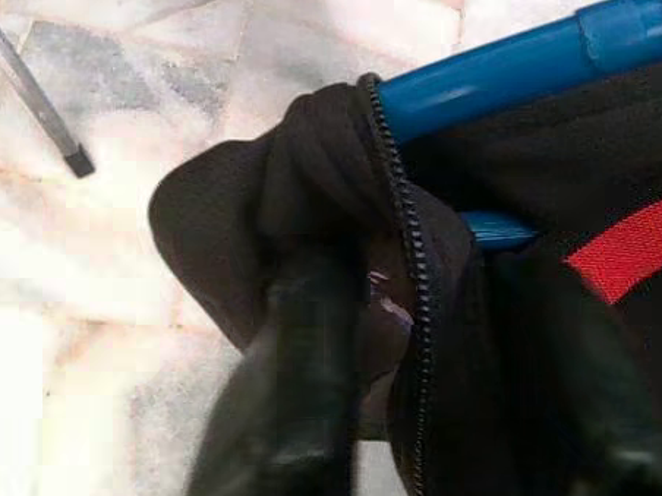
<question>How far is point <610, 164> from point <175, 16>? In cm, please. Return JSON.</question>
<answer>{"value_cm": 81.0}</answer>
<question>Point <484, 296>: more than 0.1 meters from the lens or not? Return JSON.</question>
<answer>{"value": false}</answer>
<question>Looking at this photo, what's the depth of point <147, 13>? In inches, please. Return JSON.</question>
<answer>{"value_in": 31.7}</answer>
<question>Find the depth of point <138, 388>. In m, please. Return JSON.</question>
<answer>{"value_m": 0.694}</answer>
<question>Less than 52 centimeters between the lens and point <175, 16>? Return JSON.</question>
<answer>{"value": false}</answer>
